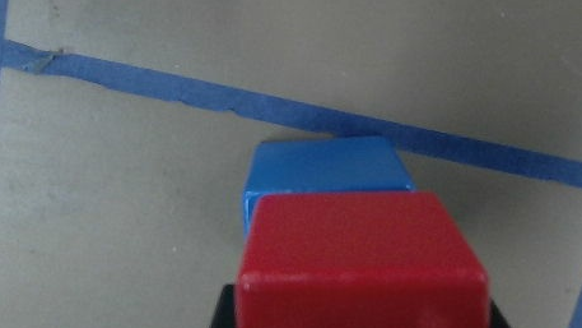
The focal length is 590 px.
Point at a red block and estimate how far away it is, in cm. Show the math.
Pixel: (362, 286)
Edge pixels: (236, 299), (488, 299)
Size in the image = 488 - 236 = 252 px
Physical size: about 5.1 cm
Depth = focal length * physical size / size in the image = 590 * 5.1 / 252 = 11.9 cm
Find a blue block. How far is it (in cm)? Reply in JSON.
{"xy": [350, 164], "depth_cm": 18.6}
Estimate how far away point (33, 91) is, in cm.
20.8
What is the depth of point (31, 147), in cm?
21.2
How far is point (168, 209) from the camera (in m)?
0.218
